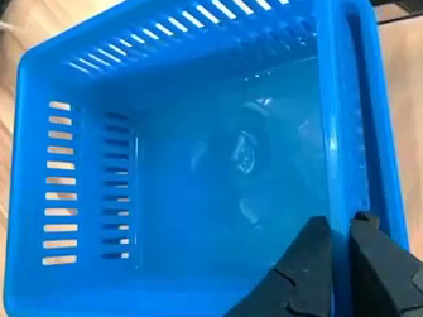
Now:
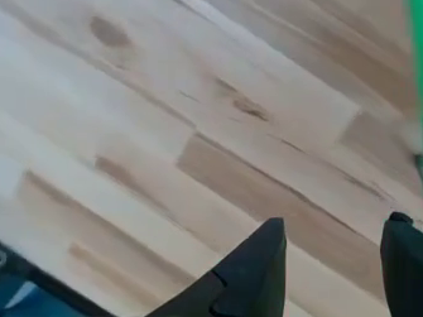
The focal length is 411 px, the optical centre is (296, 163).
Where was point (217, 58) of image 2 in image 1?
out of view
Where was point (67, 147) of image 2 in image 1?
out of view
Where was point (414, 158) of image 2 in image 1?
out of view
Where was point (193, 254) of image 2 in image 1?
out of view
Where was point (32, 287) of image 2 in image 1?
out of view
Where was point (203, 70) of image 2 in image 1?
out of view
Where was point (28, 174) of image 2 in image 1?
out of view
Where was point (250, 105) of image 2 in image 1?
out of view
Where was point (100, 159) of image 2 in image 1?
out of view
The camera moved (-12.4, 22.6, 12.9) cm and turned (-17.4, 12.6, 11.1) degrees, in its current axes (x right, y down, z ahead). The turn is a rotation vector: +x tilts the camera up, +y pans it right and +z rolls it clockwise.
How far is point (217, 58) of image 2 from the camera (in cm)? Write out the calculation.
In image 1: out of view, so can't triangulate
Depth ≈ 32.2 cm
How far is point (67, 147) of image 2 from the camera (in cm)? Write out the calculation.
In image 1: out of view, so can't triangulate
Depth ≈ 36.5 cm
